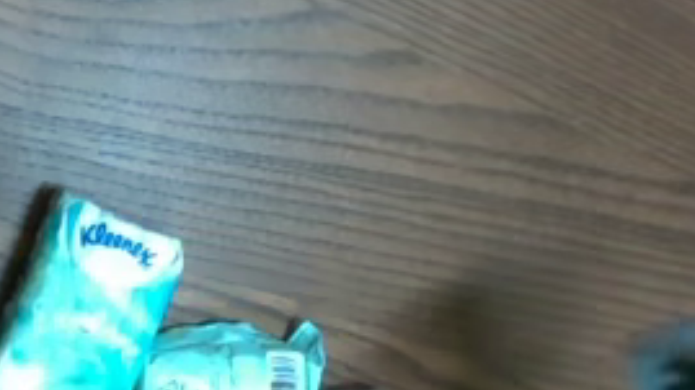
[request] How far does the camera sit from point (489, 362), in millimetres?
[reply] 412 millimetres
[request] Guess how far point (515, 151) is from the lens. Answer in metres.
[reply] 0.409 metres
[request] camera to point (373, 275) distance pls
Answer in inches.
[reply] 14.8 inches
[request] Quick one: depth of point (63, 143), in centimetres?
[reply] 30.3 centimetres
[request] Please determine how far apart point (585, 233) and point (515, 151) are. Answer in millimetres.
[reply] 60 millimetres
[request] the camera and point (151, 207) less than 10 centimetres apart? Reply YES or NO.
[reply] NO
